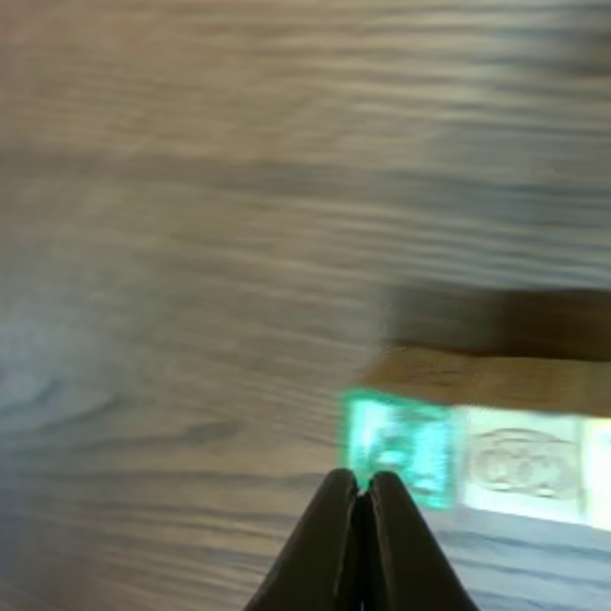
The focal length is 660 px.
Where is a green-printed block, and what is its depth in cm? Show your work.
Pixel: (398, 431)
Edges: (343, 435), (454, 460)
Size in pixels = √((454 - 343)² + (460 - 435)²) = 114 px
Physical size ≈ 2.9 cm
Depth = focal length × physical size / size in pixels = 660 × 2.9 / 114 = 16.8 cm
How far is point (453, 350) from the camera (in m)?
0.19
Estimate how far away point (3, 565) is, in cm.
31.1
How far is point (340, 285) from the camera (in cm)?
19.5
